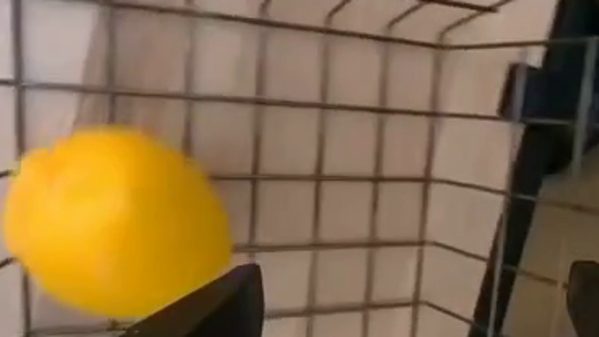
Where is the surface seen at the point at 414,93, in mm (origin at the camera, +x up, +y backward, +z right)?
(32, -227, 50)

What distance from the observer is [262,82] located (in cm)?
20.5

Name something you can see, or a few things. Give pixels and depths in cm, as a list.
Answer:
- yellow lemon (118, 220): 14.7 cm

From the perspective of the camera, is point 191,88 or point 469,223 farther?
point 469,223

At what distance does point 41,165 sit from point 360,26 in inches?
5.00

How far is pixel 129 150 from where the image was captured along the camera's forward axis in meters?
0.156

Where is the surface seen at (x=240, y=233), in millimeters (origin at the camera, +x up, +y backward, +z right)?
(-26, -211, -23)

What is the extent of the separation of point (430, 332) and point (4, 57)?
205 millimetres

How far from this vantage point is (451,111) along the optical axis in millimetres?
234

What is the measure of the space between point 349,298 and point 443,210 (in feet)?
0.196

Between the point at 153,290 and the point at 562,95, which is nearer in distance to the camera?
the point at 153,290

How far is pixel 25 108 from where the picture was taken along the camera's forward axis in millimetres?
182

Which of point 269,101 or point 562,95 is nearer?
point 269,101

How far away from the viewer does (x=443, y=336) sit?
0.821ft

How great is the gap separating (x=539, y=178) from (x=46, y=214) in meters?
0.213

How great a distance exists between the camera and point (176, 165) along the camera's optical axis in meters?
0.162

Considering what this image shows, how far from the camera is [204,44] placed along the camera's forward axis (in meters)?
0.197

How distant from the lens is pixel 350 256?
228 mm
